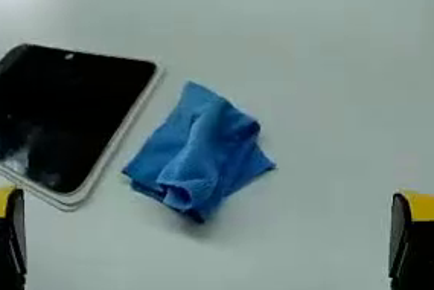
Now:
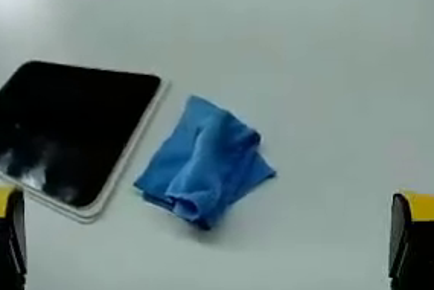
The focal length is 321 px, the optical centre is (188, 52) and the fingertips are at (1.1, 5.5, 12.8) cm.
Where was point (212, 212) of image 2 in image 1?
[206, 204]
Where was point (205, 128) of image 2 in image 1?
[201, 116]
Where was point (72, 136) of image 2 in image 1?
[61, 120]
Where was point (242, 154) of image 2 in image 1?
[240, 144]
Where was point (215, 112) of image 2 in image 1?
[212, 99]
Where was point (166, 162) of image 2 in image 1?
[159, 149]
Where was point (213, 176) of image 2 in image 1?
[209, 164]
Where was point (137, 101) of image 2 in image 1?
[131, 87]
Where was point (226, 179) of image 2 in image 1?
[222, 169]
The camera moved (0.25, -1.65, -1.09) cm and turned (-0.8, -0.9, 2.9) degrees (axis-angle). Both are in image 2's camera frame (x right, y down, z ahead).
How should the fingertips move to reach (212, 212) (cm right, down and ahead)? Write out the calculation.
Match in image 1: (206, 204)
Lens distortion: too large to triangulate
Estimated depth ≈ 18.8 cm
Right of the camera ≈ 1.5 cm
Down from the camera ≈ 10.3 cm
Offset = (right, down, depth) - fingertips = (1.5, 10.3, 18.8) - (1.1, 5.5, 12.8) = (0.4, 4.8, 6.0) cm
If I closed now, would that point be between the fingertips? no
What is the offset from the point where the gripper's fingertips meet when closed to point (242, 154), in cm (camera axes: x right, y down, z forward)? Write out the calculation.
Match in image 1: (240, 144)
Lens distortion: too large to triangulate
Estimated depth ≈ 23.4 cm
Right of the camera ≈ 4.1 cm
Down from the camera ≈ 7.8 cm
Offset = (right, down, depth) - fingertips = (4.1, 7.8, 23.4) - (1.1, 5.5, 12.8) = (3.0, 2.3, 10.6) cm
If I closed now, would that point be between the fingertips? no
